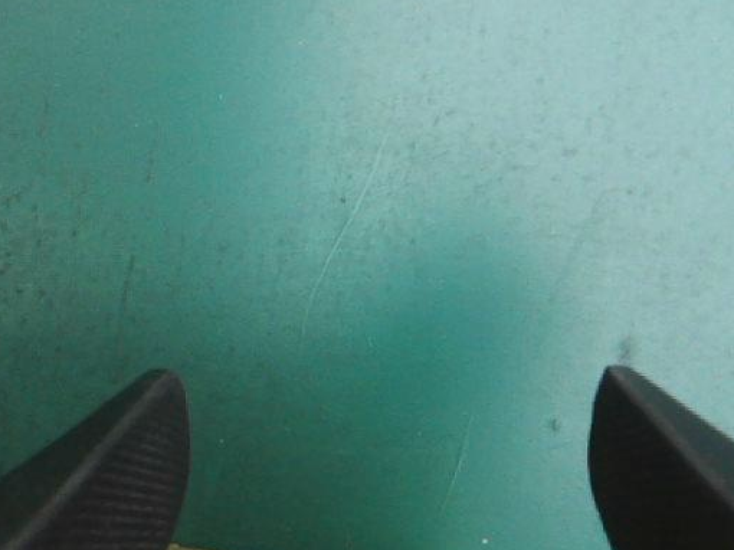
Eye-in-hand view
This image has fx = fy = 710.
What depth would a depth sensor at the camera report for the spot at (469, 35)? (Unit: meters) Roughly 0.265 metres from the viewpoint.
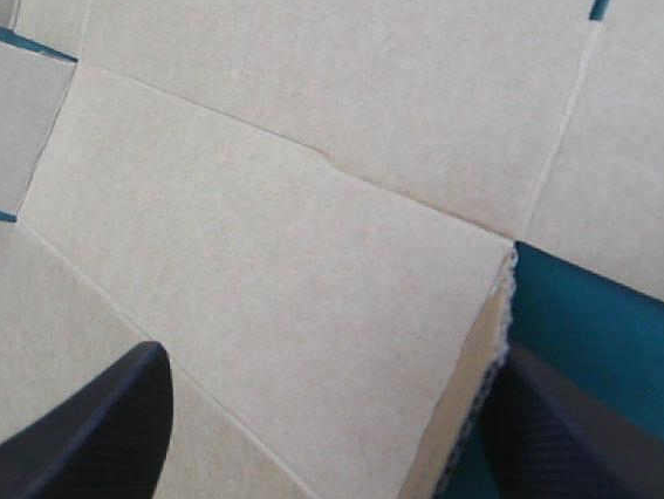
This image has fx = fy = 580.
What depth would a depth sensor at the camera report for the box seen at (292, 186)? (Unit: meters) Roughly 0.226 metres from the viewpoint.
